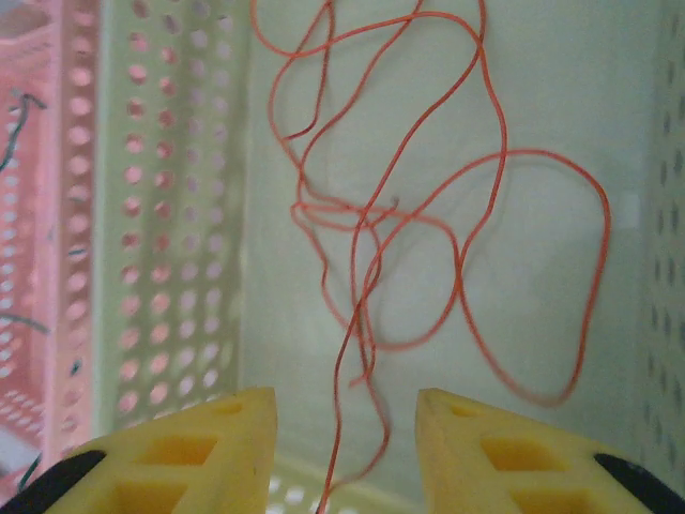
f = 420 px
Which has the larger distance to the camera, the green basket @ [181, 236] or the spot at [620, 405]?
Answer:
The green basket @ [181, 236] is more distant.
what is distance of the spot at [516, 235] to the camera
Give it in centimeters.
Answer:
Maybe 16.8 cm.
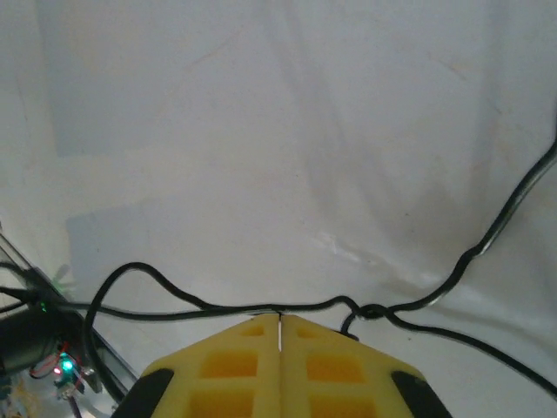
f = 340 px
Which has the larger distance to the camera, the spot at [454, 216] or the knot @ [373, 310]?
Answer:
The knot @ [373, 310] is more distant.
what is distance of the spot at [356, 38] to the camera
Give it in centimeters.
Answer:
Maybe 10.8 cm.
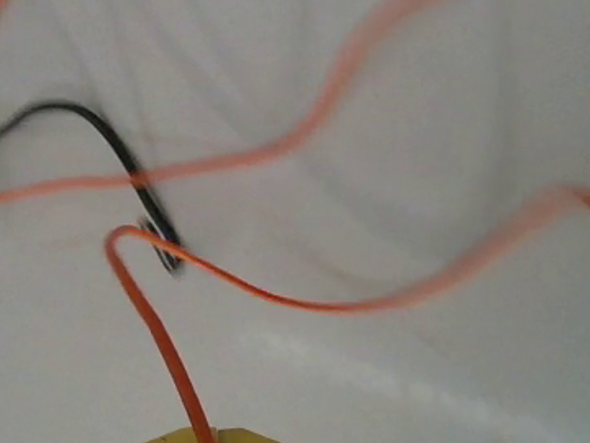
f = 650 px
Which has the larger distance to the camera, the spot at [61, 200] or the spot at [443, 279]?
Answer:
The spot at [61, 200] is more distant.
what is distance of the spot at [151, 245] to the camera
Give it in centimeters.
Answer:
Maybe 17.1 cm.
